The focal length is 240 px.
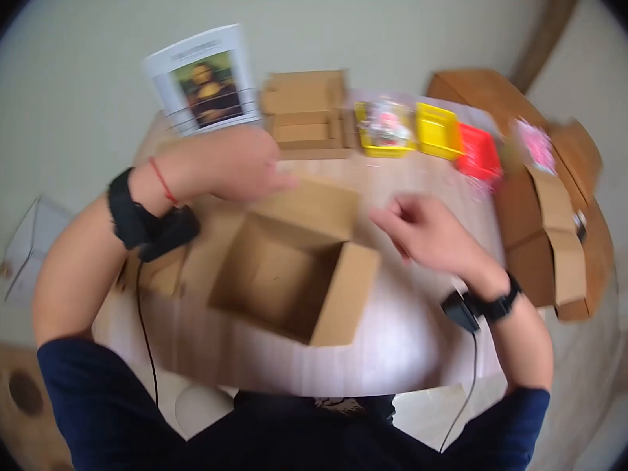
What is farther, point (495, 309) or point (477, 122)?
point (477, 122)

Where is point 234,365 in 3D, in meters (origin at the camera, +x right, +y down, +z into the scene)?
(-0.154, 0.249, 0.403)

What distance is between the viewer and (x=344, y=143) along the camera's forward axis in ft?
1.749

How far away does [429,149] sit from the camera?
1.784ft

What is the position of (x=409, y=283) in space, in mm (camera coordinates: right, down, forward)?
(187, 95, 446)

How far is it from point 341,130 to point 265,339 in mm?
481

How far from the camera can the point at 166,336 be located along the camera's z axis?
1.382ft

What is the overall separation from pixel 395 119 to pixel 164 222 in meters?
0.475

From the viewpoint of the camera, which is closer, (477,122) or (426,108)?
(426,108)

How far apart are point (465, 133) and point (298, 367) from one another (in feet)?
2.339

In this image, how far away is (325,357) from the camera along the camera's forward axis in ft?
1.331

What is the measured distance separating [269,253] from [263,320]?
0.129 m

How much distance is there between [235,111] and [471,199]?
64.6 centimetres

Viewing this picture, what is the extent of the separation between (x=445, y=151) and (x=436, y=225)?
0.417 meters

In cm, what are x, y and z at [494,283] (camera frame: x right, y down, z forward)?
(18.7, 4.8, 19.8)

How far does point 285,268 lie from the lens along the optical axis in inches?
17.71

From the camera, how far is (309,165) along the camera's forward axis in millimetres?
541

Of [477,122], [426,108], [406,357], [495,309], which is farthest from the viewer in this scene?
[477,122]

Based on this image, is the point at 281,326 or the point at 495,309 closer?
the point at 495,309

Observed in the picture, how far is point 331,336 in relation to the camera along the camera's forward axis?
10.84 inches

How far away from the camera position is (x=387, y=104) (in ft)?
1.512

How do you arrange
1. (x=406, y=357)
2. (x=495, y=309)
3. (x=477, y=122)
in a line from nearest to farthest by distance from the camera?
(x=495, y=309), (x=406, y=357), (x=477, y=122)

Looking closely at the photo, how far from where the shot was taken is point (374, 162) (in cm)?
53.5
